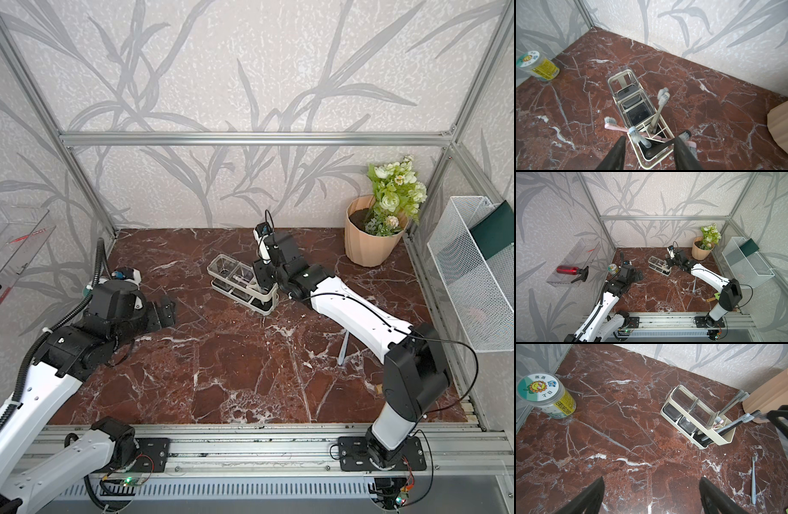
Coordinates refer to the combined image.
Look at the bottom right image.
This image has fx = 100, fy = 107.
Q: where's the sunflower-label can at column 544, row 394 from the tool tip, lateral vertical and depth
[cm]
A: left: 25.1, up: 5.5, forward: 17.0
